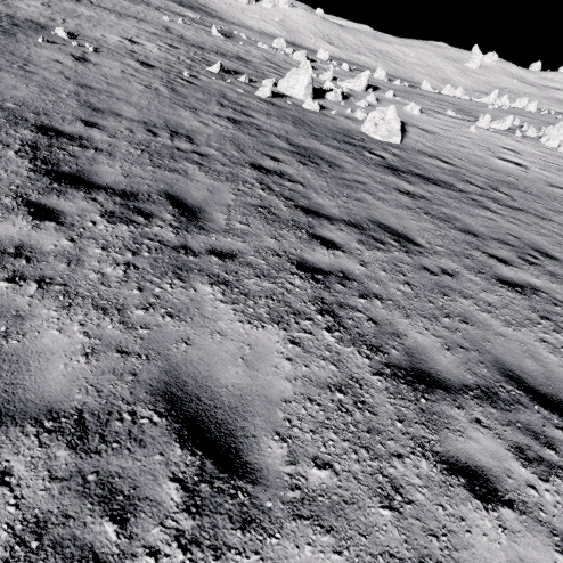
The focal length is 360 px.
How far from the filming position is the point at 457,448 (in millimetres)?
3375

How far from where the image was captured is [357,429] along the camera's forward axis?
3293mm

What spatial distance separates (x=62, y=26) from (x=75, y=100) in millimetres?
11666

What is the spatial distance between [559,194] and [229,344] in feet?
52.7

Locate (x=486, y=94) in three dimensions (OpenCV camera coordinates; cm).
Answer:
(4087, -3720, 7272)

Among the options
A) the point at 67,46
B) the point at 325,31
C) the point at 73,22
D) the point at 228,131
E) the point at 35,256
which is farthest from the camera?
the point at 325,31

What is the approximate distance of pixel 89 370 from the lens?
3.15 m

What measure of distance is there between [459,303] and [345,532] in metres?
4.22

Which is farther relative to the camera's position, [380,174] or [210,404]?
[380,174]

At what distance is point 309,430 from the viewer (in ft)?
10.4

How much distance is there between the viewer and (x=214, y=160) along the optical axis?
27.1ft

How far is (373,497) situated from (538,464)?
1941 mm

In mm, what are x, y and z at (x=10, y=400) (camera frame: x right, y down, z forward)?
(-2023, 899, 2785)

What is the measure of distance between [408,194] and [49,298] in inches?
346

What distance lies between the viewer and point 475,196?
446 inches

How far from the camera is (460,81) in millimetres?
77764

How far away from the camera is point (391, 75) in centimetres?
6173

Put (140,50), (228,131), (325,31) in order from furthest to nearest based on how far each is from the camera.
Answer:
(325,31), (140,50), (228,131)

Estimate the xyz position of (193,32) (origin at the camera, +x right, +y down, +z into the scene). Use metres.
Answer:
(-6.95, -19.73, 30.27)

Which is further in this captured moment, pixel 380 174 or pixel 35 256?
pixel 380 174

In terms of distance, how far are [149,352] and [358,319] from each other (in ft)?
8.40

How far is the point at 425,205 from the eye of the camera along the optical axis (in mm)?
9416

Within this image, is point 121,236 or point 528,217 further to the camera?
point 528,217
